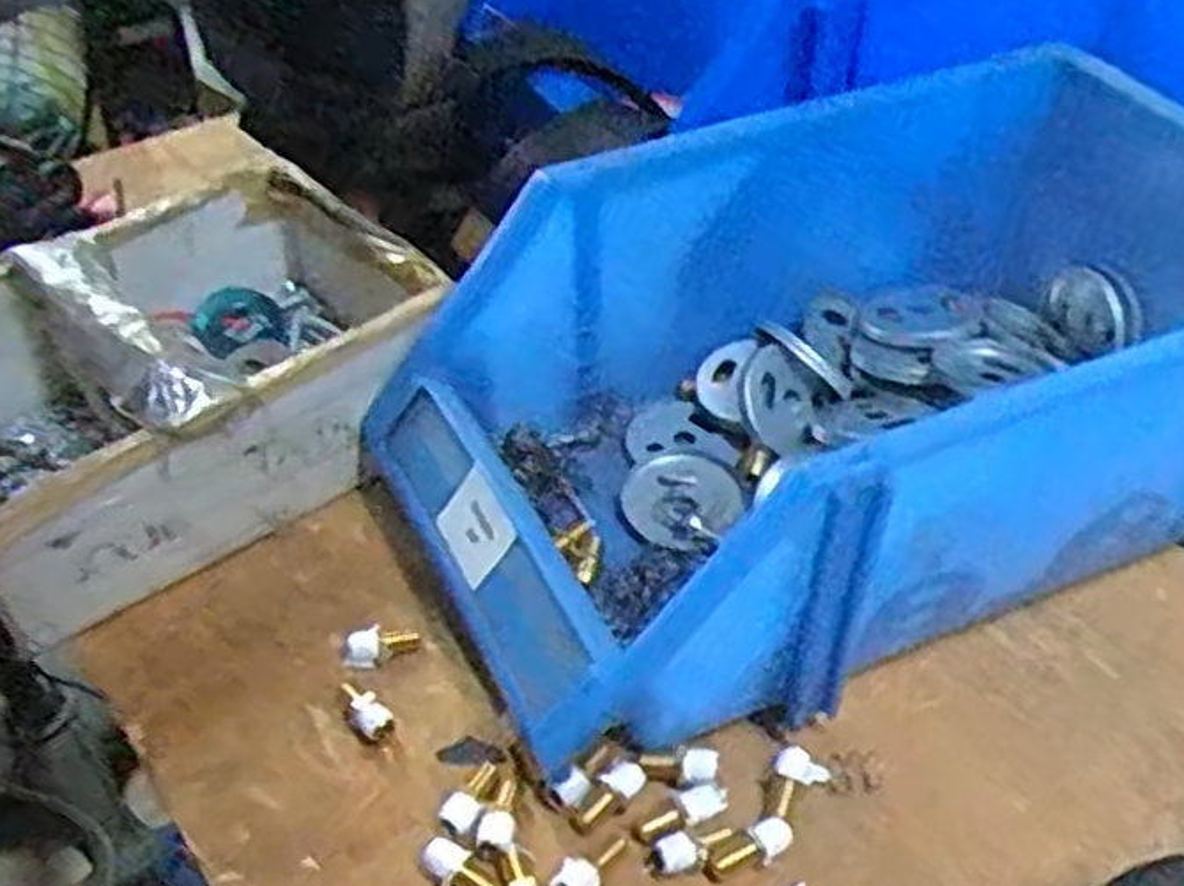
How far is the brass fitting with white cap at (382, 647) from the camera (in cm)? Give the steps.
Edges: (341, 661), (419, 633)
True size ≈ 3.1 cm
Size in the image = √((419 - 341)² + (661 - 633)²) = 83 px
Focal length ≈ 1200 px
Depth = focal length × true size / size in the image = 1200 × 3.1 / 83 = 44.8 cm
